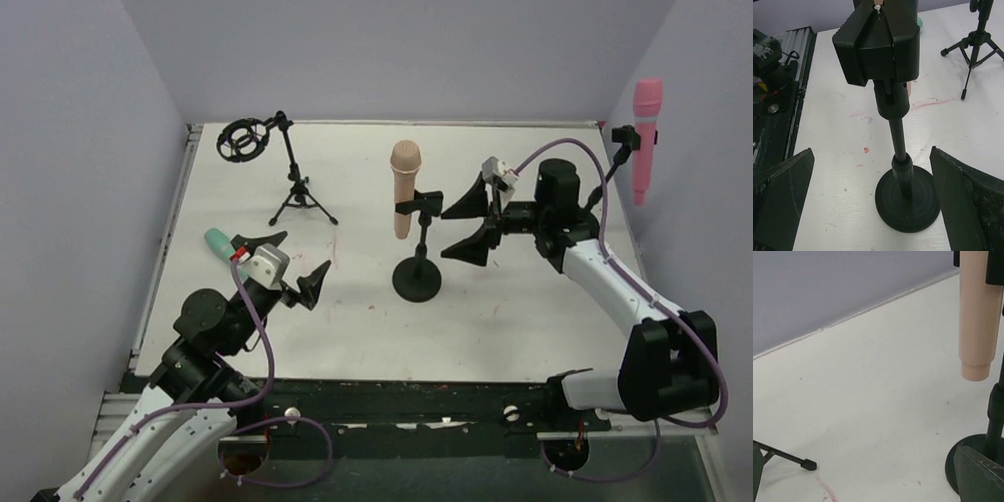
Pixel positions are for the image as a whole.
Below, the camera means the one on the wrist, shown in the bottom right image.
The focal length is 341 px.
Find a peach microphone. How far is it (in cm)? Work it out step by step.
Position in the image: (981, 295)
Edge pixels: (960, 289), (1003, 290)
Span in pixels = √((1003 − 960)² + (290 − 289)²) = 43 px
True span ≈ 3.1 cm
Distance = focal length × true span / span in pixels = 341 × 3.1 / 43 = 24.6 cm
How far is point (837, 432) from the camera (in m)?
0.54
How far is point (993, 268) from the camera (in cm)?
23.2
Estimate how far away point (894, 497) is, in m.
0.45
